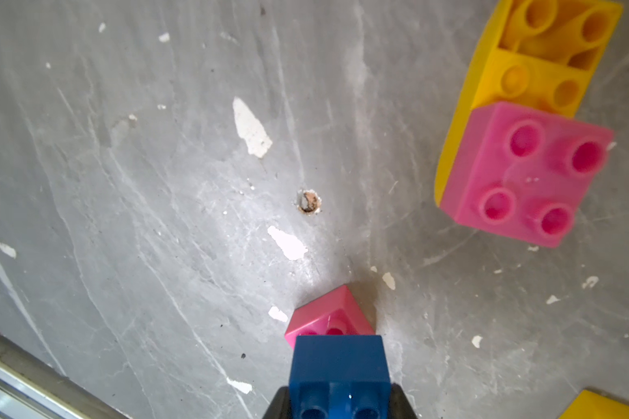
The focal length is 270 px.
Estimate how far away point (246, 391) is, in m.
0.165
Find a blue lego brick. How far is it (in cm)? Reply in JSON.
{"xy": [340, 377], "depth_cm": 8.7}
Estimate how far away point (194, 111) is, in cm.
11.5
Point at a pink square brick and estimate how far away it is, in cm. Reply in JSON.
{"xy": [532, 156], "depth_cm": 7.2}
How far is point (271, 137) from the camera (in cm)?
11.6
